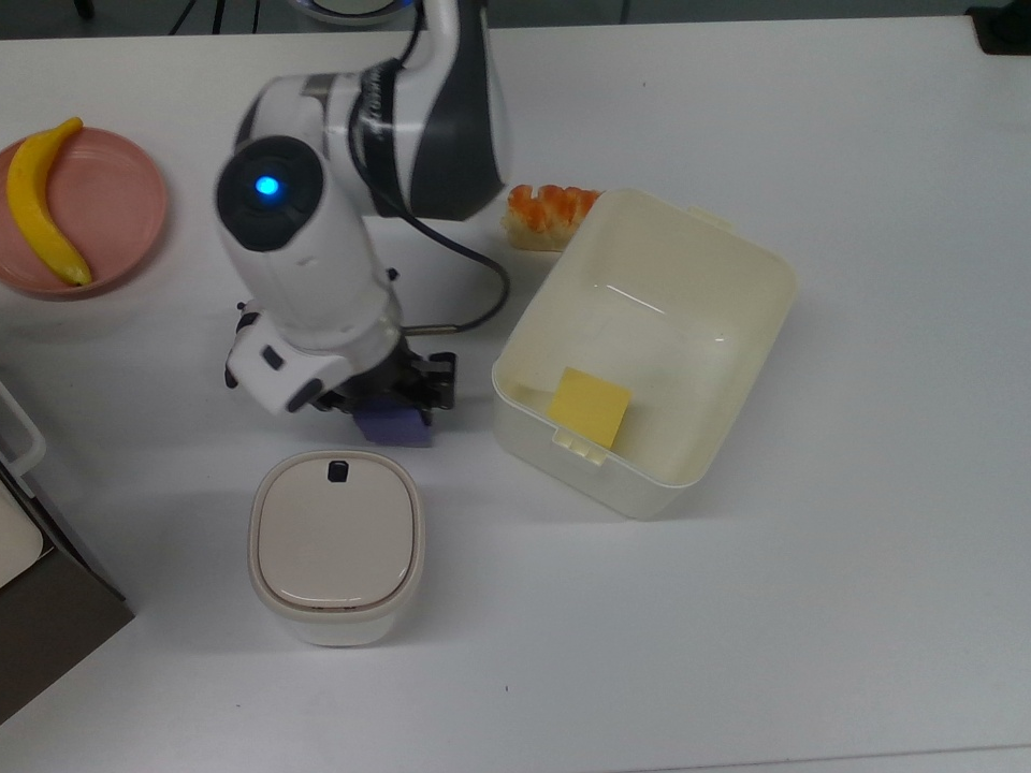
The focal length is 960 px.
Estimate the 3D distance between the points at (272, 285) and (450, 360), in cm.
22.9
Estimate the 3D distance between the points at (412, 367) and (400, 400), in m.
0.04
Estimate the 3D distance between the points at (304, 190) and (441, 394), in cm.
28.3
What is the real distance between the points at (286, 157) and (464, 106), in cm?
11.8
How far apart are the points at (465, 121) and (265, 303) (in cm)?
17.1
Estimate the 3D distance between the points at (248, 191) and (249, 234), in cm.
2.6
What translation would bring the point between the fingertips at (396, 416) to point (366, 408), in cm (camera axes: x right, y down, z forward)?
-2.8, -0.7, 0.2
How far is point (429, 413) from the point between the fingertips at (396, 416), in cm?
3.9
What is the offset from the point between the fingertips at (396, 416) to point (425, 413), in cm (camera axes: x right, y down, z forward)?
2.7, -0.3, -3.2
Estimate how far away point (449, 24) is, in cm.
61.0
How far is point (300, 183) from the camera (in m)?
0.56
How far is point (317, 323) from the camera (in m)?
0.63
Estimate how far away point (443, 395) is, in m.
0.80
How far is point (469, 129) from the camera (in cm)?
59.7
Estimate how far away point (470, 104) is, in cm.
60.0
